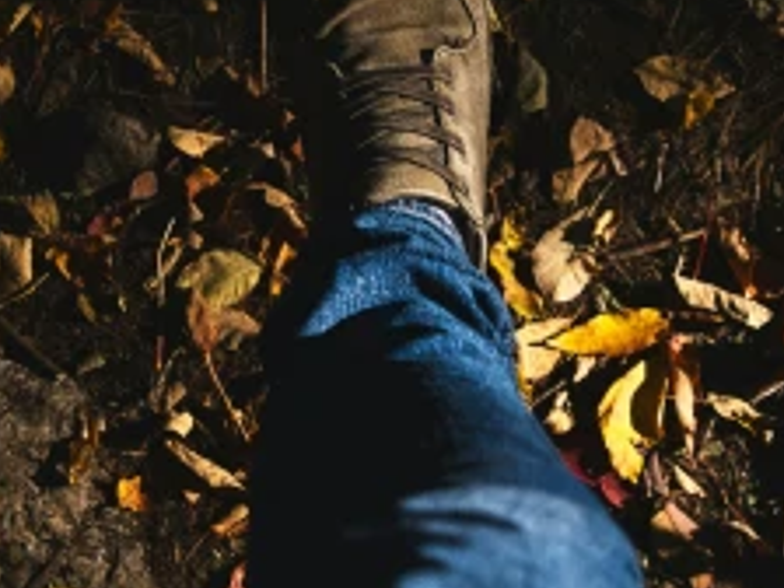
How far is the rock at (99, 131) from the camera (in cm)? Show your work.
Edges: (19, 148), (161, 147)
True size ~ 21.9 cm
Size in the image = sqrt((161 - 19)**2 + (148 - 147)**2) = 142 px
Focal length ~ 1370 px
Depth = focal length * true size / size in the image = 1370 * 21.9 / 142 = 211.3 cm
